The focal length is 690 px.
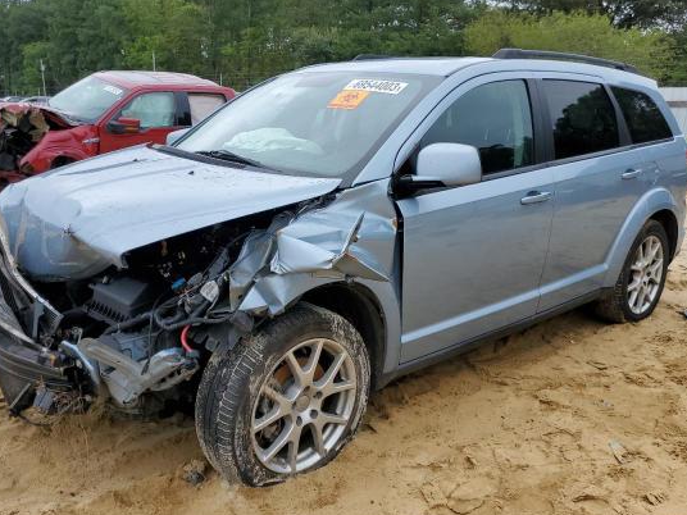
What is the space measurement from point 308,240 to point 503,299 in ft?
4.75

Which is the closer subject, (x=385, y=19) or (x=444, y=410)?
(x=444, y=410)

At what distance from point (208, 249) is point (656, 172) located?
3.28 m

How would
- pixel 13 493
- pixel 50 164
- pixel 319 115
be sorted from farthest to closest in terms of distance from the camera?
pixel 50 164 > pixel 319 115 > pixel 13 493

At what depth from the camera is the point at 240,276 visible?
2520 millimetres

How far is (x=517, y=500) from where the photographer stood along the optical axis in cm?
288

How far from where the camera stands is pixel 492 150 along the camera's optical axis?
3.58m

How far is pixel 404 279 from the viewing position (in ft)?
10.1

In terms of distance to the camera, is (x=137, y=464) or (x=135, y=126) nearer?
(x=137, y=464)

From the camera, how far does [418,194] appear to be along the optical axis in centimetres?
315

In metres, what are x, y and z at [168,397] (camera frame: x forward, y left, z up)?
(2.68, 0.69, -0.55)

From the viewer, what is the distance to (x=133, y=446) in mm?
3099

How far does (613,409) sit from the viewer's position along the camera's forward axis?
3.73m

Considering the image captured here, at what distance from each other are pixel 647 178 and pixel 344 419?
286 centimetres

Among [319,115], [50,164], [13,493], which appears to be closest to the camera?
[13,493]

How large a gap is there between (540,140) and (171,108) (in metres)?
6.09

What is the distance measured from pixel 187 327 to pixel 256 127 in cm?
151

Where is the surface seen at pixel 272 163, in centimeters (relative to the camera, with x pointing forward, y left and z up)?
(328, 34, 45)

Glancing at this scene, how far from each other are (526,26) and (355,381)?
4102 centimetres

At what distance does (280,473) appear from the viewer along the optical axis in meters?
2.81

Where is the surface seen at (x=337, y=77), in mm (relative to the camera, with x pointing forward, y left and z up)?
(3787, 33, 992)

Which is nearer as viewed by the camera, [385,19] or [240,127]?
[240,127]

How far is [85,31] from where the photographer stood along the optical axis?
7290 cm
